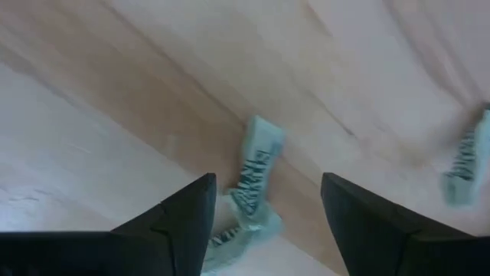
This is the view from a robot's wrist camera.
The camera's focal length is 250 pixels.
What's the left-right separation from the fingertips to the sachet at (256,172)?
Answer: 0.6 centimetres left
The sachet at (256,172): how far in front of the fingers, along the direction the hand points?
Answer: 0.9 centimetres
